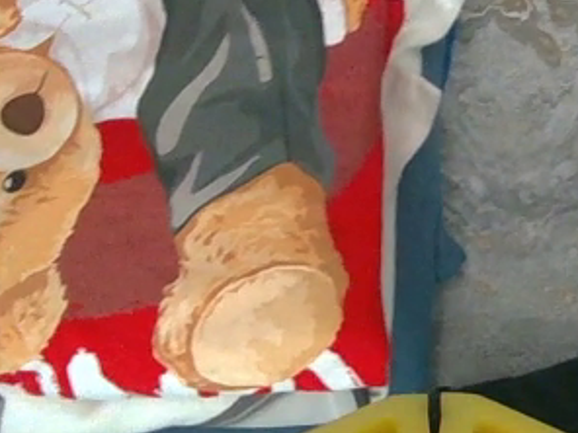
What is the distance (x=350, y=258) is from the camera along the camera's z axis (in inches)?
9.94

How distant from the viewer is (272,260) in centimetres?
25.1

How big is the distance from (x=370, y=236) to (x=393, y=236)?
0.111 feet

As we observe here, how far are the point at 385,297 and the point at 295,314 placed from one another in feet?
0.11

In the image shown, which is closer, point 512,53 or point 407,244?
point 407,244

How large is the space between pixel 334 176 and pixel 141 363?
0.274 ft

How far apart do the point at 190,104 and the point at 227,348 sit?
3.15 inches

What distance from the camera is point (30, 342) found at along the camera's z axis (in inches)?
9.75

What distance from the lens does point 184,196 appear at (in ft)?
0.83

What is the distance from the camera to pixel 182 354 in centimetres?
24.8

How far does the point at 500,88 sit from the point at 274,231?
0.15m

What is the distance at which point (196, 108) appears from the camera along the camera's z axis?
10.25 inches

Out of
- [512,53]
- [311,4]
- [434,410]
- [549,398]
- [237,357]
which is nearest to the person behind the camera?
[434,410]

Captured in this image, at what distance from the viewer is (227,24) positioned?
26.6 cm

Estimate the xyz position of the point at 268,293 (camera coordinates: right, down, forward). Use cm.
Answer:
(-0.6, 2.4, 24.9)

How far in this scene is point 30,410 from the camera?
274mm

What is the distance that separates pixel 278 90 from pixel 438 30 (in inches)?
3.22

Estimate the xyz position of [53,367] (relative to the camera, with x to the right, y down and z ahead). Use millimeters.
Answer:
(-70, 45, 251)

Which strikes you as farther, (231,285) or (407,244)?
(407,244)

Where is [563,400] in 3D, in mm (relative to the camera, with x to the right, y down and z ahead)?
(105, 71, 288)

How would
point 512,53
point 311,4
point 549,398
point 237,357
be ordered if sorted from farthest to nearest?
point 512,53, point 549,398, point 311,4, point 237,357

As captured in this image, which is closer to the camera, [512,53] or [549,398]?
[549,398]

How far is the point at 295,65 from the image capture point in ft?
0.87
